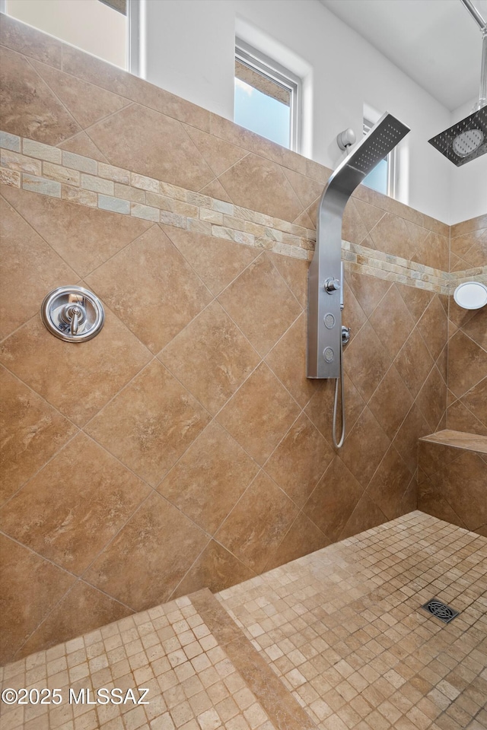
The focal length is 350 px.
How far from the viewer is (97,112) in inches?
50.4

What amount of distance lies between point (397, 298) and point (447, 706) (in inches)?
77.2

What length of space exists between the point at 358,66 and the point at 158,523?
2.77 metres

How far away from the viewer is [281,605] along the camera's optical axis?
1.50 meters

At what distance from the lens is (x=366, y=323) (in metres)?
2.12

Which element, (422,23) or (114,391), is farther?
(422,23)

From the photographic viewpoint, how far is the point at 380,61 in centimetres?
228

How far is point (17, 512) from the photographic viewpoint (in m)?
1.16

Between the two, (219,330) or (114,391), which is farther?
(219,330)

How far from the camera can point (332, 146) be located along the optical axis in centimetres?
201

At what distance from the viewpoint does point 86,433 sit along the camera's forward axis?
127 cm

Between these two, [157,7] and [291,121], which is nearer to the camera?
[157,7]

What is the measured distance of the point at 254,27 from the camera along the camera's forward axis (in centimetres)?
175

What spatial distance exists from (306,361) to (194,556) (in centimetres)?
104

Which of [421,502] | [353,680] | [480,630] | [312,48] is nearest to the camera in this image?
[353,680]

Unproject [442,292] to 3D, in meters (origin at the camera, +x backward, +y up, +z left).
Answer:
(-2.65, 0.55, -1.49)

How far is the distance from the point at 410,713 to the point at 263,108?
2.61 meters

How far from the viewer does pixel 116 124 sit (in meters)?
1.32

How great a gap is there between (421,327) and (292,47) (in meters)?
1.84

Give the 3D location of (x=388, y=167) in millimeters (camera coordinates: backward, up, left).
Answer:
(-2543, 1422, -1044)

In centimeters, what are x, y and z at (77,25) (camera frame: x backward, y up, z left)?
(-139, 133, 65)

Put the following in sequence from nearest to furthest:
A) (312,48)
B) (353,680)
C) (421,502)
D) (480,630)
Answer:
1. (353,680)
2. (480,630)
3. (312,48)
4. (421,502)

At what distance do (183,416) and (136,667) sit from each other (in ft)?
2.73
